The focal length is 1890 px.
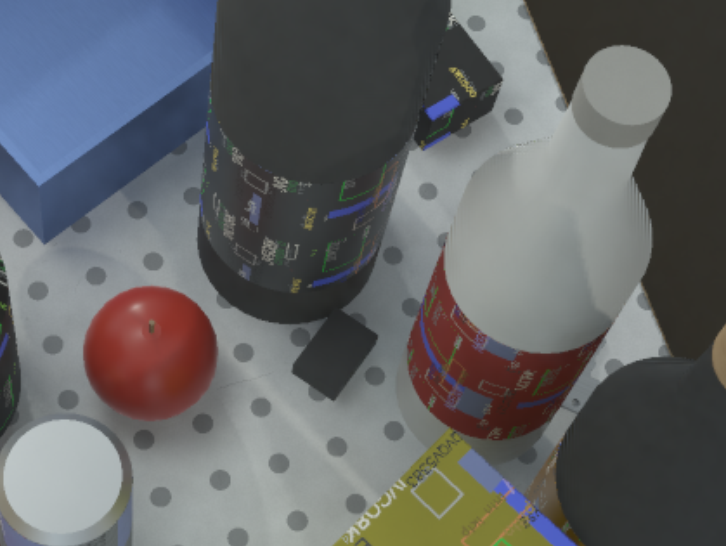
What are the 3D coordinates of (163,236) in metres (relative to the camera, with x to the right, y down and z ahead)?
(-0.096, -0.018, 0.912)

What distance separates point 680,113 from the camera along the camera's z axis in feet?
5.518

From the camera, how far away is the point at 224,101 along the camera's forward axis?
0.743m

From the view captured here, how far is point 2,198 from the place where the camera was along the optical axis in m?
0.910

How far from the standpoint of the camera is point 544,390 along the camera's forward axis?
31.21 inches

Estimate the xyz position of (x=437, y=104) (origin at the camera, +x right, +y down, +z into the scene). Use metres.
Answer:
(0.036, -0.082, 0.917)

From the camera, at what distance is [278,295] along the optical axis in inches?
34.22

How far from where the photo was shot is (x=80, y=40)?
945 millimetres

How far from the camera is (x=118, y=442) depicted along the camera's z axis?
73.3 centimetres

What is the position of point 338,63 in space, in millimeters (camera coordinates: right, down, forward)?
(-9, -76, 681)

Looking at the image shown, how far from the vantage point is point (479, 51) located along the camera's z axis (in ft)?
3.057

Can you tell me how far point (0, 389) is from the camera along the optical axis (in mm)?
812
